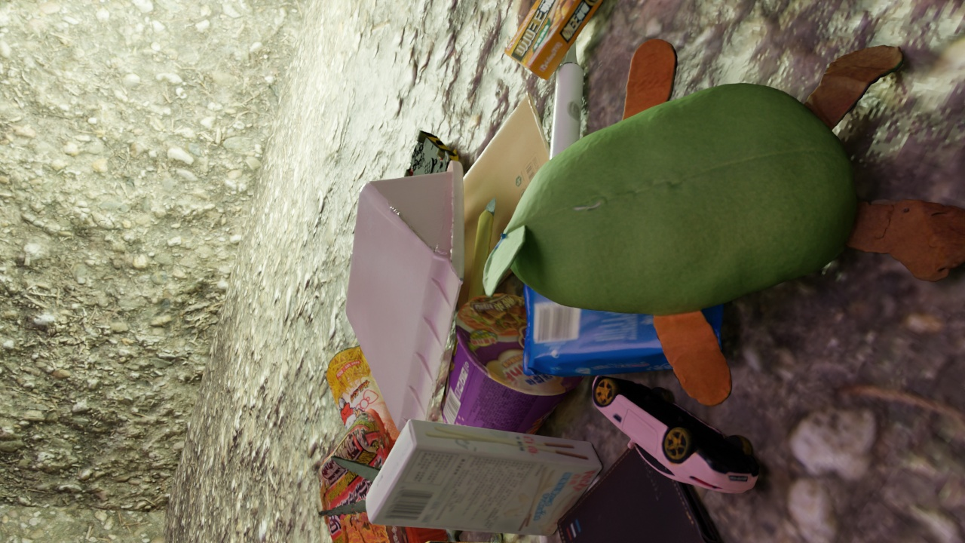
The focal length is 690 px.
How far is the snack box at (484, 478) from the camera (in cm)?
50.8
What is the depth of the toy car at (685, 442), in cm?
42.8
